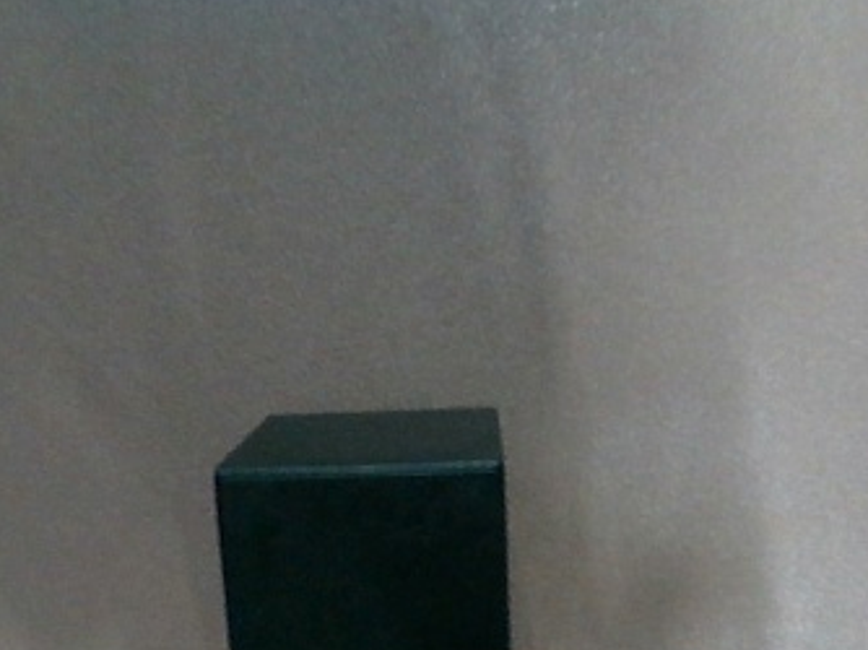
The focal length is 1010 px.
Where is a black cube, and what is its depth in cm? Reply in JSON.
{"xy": [362, 521], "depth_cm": 11.6}
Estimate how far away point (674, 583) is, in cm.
16.1
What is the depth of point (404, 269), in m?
0.159
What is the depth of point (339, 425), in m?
0.147
